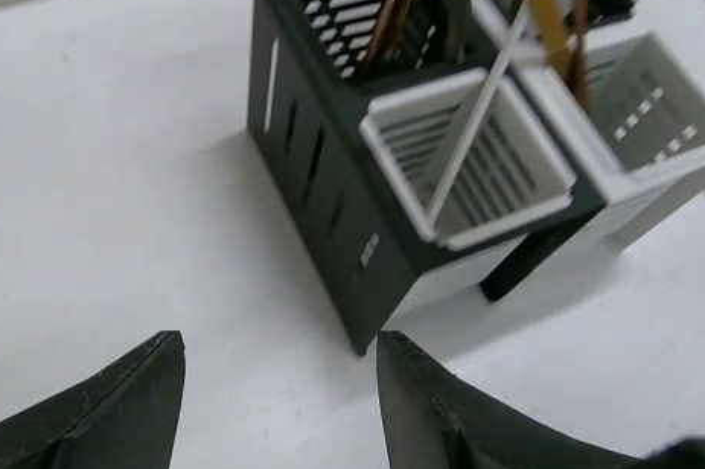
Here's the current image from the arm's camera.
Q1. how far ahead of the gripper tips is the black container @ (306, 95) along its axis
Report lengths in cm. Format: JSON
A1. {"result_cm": 18.4}

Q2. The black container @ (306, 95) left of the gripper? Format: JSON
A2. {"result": false}

